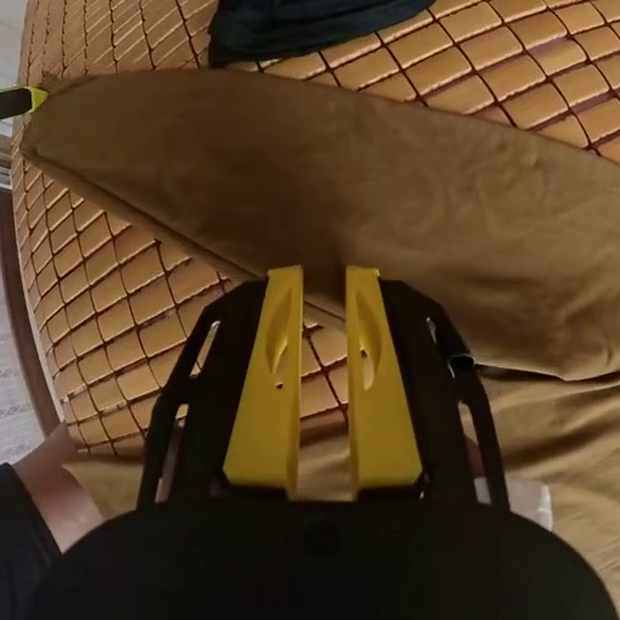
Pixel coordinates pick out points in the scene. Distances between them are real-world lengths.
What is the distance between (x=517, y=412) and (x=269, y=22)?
32.5 centimetres

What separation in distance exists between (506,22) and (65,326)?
0.47 meters

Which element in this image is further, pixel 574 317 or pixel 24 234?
pixel 24 234

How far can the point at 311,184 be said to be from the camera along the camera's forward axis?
211 millimetres

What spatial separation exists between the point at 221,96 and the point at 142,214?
11.2 cm

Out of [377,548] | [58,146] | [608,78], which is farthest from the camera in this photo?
[58,146]

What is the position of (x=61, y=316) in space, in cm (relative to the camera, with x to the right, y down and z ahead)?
(-24.9, 1.3, 29.1)

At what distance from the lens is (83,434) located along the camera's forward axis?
0.981ft

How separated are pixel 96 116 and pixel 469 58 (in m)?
0.33

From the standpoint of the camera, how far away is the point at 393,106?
7.63 inches

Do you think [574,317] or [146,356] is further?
[146,356]

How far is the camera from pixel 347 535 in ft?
0.16

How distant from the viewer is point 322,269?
21.2 centimetres

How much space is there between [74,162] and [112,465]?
290 mm

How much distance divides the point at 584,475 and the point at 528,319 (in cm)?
12.8

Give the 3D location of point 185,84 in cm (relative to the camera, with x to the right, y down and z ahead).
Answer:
(-10.6, -18.2, 23.0)

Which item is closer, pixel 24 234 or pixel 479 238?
pixel 479 238

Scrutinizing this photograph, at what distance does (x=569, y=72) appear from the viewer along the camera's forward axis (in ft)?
0.51

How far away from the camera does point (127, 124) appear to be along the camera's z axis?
0.25m

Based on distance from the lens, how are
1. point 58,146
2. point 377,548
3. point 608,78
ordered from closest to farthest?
point 377,548, point 608,78, point 58,146

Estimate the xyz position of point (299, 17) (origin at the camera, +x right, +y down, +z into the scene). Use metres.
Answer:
(-0.010, -0.212, 0.190)

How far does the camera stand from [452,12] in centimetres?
17.5

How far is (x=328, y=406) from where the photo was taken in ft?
0.72
